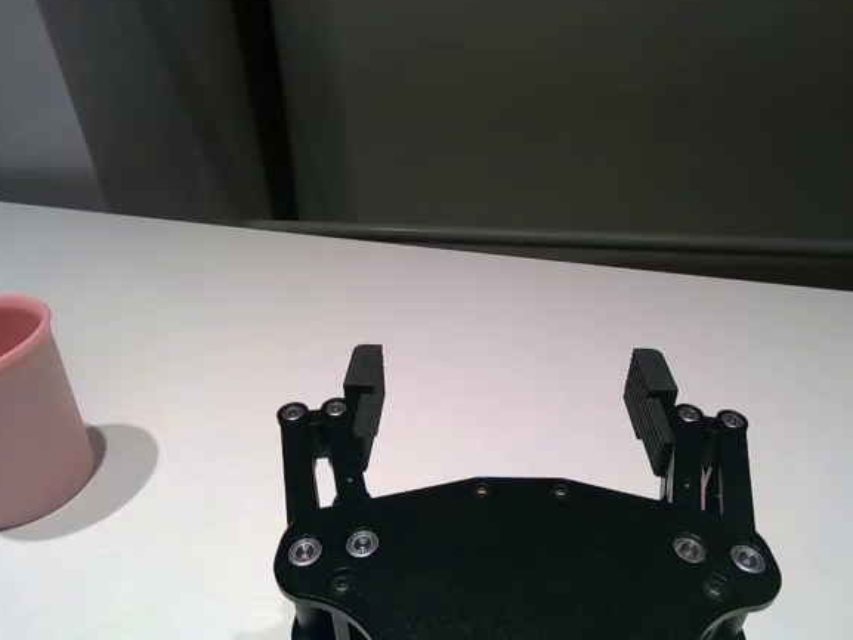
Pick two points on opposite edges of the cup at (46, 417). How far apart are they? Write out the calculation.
Physical size ~ 9.2 cm
Edges: (46, 306), (46, 515)
Size in pixels = 515 - 306 = 209 px
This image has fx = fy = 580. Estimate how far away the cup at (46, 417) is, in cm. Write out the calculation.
Depth = focal length * physical size / size in pixels = 580 * 9.2 / 209 = 25.5 cm
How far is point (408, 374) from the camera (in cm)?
34.1
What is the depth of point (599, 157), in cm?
90.1
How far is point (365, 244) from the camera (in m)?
0.49
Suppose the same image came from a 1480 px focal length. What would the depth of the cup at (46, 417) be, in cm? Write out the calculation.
Depth = focal length * physical size / size in pixels = 1480 * 9.2 / 209 = 65.1 cm
